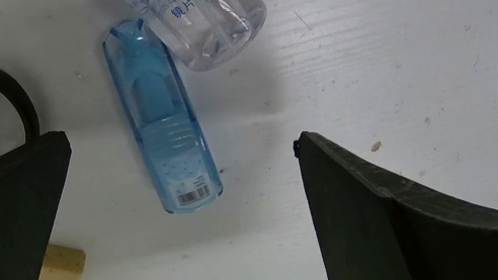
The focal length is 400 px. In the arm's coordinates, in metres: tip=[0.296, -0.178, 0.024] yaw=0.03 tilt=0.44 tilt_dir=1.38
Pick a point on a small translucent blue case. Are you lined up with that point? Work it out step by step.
Small translucent blue case: pixel (163, 122)
Going straight down, the gripper lands at: (182, 139)
Error right in the image ≈ -0.007 m
Error up in the image ≈ 0.009 m
Image right, in the arm's axes = (cos(yaw), sin(yaw)) = (cos(0.03), sin(0.03)) = (1.000, 0.030)
Image up, in the arm's axes = (-sin(yaw), cos(yaw)) = (-0.030, 1.000)
Move = error right × image right + error up × image up = -0.007 × (1.000, 0.030) + 0.009 × (-0.030, 1.000) = (-0.007, 0.009) m
Goal = tip + move = (0.296, -0.178) + (-0.007, 0.009) = (0.289, -0.169) m
Length of the move = √((-0.007)² + 0.009²) = 0.011 m
Lined up (within 0.02 m)? 0.011 < 0.02, so yes
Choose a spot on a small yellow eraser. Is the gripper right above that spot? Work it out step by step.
Small yellow eraser: pixel (61, 278)
Going straight down, the gripper lands at: (182, 139)
Error right in the image ≈ -0.058 m
Error up in the image ≈ -0.074 m
Image right, in the arm's axes = (cos(yaw), sin(yaw)) = (cos(0.03), sin(0.03)) = (1.000, 0.030)
Image up, in the arm's axes = (-sin(yaw), cos(yaw)) = (-0.030, 1.000)
Move = error right × image right + error up × image up = -0.058 × (1.000, 0.030) + (-0.074) × (-0.030, 1.000) = (-0.056, -0.076) m
Goal = tip + move = (0.296, -0.178) + (-0.056, -0.076) = (0.240, -0.254) m
Length of the move = √((-0.056)² + (-0.076)²) = 0.094 m
Lined up (within 0.02 m)? 0.094 ≥ 0.02, so no
